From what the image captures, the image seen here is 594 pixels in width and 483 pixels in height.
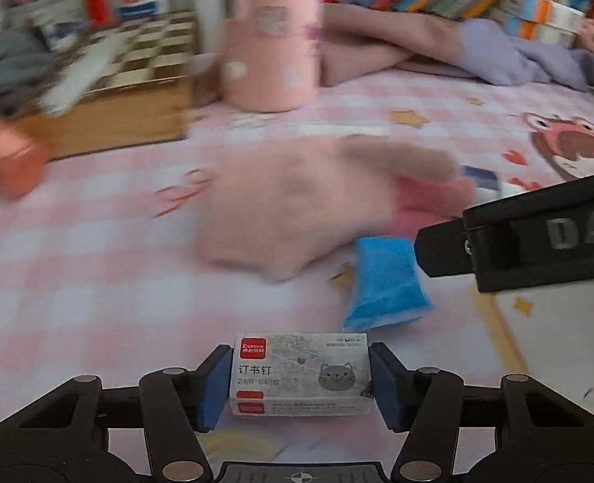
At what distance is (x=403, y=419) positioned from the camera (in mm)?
96

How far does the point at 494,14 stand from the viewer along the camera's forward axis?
1.598ft

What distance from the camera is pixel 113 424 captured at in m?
0.085

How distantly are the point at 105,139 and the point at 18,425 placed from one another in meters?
0.262

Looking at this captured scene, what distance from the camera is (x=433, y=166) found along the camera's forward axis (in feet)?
0.645

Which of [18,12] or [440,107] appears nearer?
[440,107]

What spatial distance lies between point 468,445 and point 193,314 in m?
0.139

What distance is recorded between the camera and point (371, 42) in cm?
40.4

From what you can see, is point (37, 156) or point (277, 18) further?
point (277, 18)

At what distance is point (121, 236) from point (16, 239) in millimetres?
80

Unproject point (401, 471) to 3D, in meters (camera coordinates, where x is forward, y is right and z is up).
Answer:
(0.059, 0.018, -0.039)

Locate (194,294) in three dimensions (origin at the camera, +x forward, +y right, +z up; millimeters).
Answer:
(198, -52, -26)

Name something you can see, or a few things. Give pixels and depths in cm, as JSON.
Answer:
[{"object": "glove", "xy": [302, 206], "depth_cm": 19.8}, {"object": "small white staple box", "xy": [301, 377], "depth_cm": 13.2}, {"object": "pink checked desk mat", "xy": [58, 260], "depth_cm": 21.0}]

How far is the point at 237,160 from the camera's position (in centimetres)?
20.4

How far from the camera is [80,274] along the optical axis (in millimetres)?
203

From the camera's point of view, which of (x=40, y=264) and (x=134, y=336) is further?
(x=40, y=264)

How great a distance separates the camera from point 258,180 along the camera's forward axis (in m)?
0.199

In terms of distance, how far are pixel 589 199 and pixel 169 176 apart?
0.811ft
